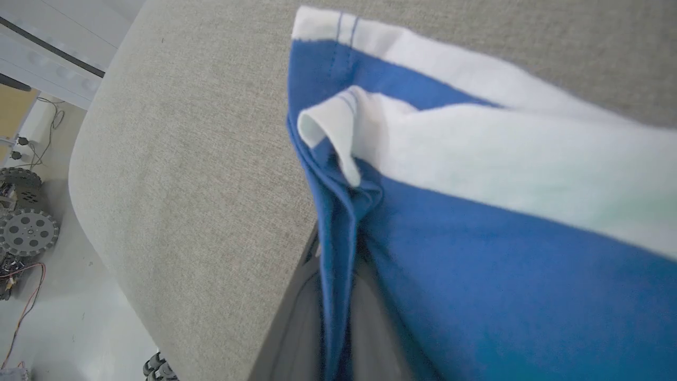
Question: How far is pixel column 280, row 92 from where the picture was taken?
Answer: 14.7 centimetres

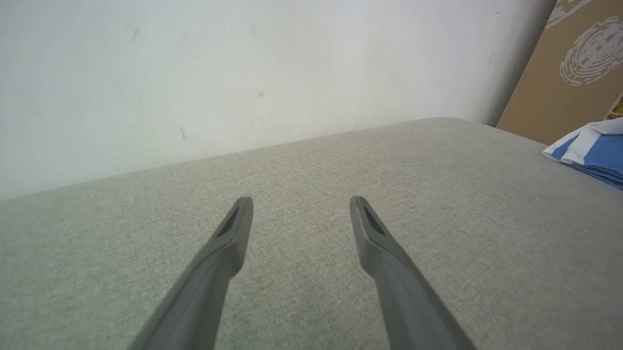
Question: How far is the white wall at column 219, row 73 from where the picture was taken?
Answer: 34.4 centimetres

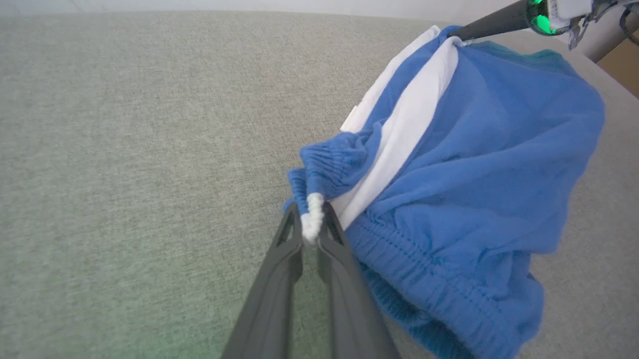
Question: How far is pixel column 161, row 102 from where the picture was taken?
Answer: 14.2 centimetres

